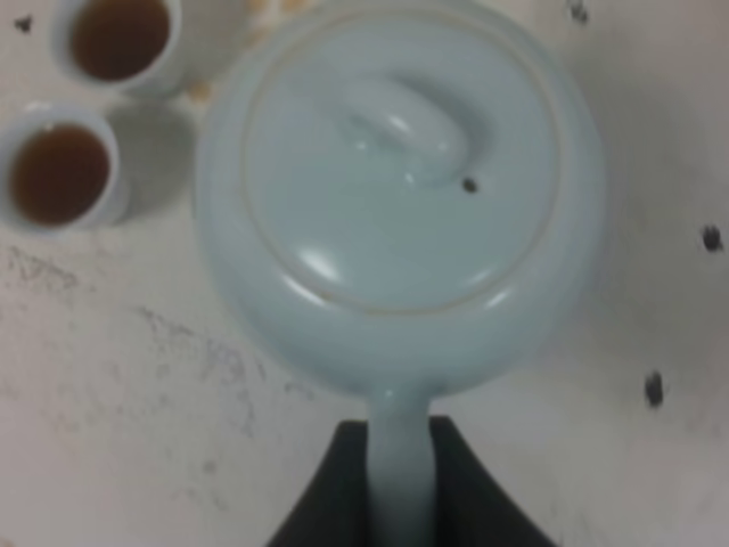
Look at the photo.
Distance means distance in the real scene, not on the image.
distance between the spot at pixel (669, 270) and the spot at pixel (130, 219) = 22.5 centimetres
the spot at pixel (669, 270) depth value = 27.0 centimetres
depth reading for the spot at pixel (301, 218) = 17.4 centimetres
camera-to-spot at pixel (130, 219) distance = 30.7 centimetres
